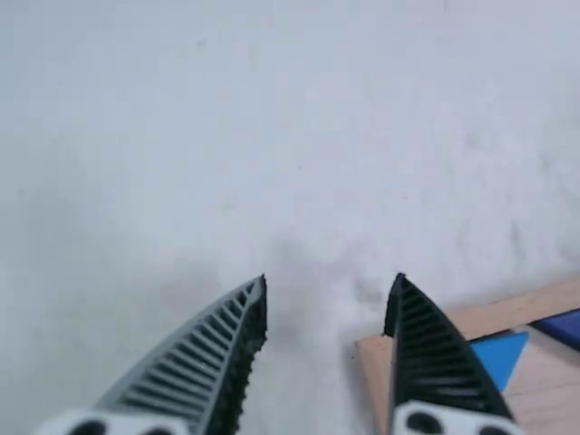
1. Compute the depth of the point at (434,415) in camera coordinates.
2.9 inches
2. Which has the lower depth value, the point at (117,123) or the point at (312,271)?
the point at (312,271)
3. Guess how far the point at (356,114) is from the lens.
7.0 inches
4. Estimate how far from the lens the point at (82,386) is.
5.9 inches
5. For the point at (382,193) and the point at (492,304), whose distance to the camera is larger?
the point at (382,193)
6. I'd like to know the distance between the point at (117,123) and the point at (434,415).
6.9 inches
